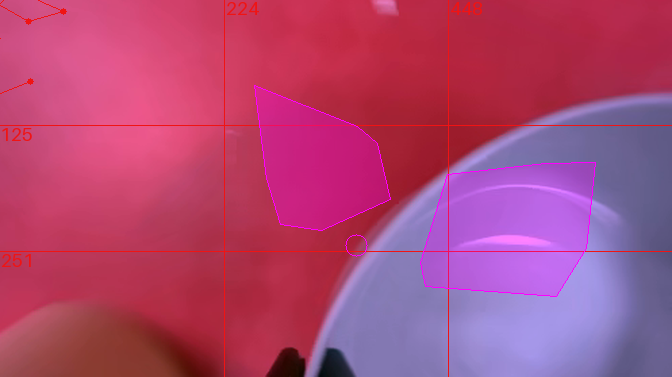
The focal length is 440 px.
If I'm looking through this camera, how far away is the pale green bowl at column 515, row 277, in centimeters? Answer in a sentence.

In this image, the depth of the pale green bowl at column 515, row 277 is roughly 12.4 cm.

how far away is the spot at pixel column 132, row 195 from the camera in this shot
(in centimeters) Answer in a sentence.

The spot at pixel column 132, row 195 lies at roughly 13.2 cm from the camera.

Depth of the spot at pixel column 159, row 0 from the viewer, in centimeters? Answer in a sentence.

The spot at pixel column 159, row 0 appears at a camera distance of 12.6 cm.

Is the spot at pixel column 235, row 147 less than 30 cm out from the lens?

yep

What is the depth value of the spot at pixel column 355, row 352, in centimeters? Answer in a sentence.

The z-distance from the camera to the spot at pixel column 355, row 352 is 12.0 cm.

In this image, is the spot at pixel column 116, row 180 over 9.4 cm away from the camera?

yep

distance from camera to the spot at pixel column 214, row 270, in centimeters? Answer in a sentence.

The spot at pixel column 214, row 270 is at a depth of 13.2 cm.

